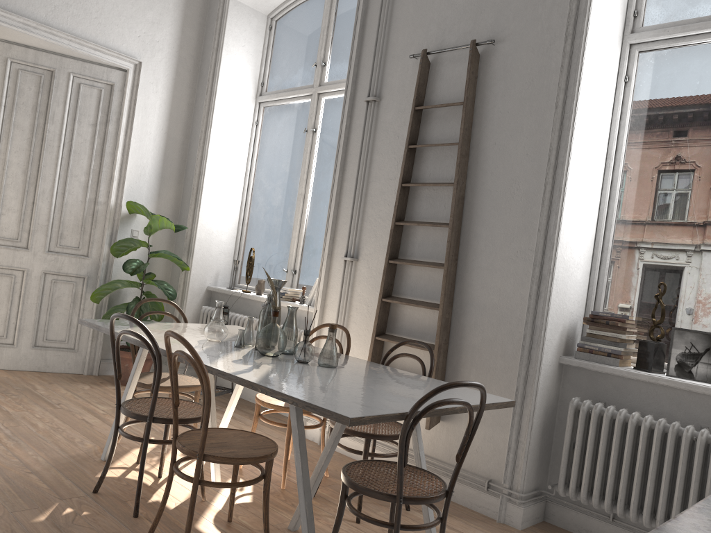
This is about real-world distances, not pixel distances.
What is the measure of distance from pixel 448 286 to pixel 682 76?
178 centimetres

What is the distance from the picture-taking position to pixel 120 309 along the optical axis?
5575mm

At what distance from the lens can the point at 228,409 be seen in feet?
13.0

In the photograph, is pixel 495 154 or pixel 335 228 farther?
pixel 335 228

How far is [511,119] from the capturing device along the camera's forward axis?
366cm

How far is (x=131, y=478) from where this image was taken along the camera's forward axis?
3.30m

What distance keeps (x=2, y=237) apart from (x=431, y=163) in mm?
3813

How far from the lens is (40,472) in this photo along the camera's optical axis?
3.21 metres

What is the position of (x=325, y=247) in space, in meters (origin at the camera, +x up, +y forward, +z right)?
(0.18, 4.64, -0.23)

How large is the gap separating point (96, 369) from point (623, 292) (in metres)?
4.52

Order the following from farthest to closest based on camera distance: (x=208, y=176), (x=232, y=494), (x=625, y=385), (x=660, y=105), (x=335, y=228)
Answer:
(x=208, y=176) → (x=335, y=228) → (x=660, y=105) → (x=625, y=385) → (x=232, y=494)

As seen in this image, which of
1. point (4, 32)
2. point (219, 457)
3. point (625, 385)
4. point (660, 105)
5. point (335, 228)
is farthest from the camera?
point (4, 32)

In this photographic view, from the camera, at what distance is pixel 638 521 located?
308 cm

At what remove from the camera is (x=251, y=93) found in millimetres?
6187

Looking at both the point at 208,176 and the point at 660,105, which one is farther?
the point at 208,176

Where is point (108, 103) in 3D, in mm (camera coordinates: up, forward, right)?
(1539, 5611, -2249)

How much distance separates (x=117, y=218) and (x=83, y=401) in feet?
5.79

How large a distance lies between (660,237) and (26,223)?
501cm

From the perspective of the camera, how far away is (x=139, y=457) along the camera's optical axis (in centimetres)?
354

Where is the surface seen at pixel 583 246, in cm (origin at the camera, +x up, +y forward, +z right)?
(15, 360, 133)

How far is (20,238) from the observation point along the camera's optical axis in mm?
5385

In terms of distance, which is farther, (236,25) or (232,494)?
(236,25)

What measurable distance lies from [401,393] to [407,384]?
0.89 ft
